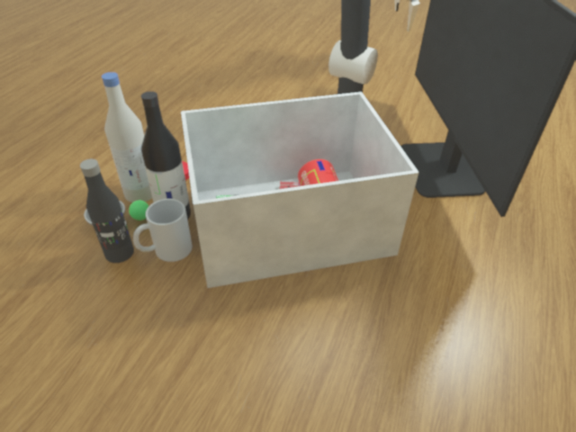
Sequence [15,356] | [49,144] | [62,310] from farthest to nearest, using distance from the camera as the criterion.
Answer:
[49,144] → [62,310] → [15,356]

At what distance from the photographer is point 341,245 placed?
0.92 metres

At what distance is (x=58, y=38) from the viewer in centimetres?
178.0

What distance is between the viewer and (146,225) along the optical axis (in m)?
0.91

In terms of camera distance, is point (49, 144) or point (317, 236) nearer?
point (317, 236)

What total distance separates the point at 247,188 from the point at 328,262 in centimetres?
30.5

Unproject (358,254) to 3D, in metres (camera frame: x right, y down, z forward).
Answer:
(0.144, 0.078, 0.955)

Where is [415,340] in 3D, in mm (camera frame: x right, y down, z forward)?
(228, 223, 836)

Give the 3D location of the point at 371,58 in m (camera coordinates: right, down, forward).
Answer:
(0.209, -0.397, 1.174)

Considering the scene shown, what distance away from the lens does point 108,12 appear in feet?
6.50

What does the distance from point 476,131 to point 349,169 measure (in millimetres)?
319

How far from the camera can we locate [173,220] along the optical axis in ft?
3.23

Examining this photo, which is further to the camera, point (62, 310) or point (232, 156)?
point (232, 156)

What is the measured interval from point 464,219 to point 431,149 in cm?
26.0

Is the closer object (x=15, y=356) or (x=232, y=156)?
(x=15, y=356)

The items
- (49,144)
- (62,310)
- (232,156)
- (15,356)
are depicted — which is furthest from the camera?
(49,144)

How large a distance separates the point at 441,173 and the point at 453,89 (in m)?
0.21

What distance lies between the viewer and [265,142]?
1.07 meters

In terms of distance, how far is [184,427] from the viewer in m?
0.72

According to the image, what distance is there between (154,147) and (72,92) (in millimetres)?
753

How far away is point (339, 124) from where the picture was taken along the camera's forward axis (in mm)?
1087

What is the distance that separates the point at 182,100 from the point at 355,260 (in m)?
0.81

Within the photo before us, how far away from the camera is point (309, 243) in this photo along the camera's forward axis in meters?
0.90
